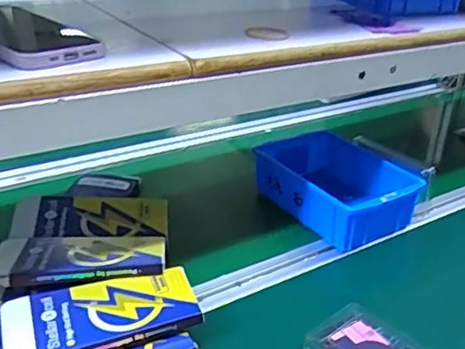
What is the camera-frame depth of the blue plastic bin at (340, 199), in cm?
73.3
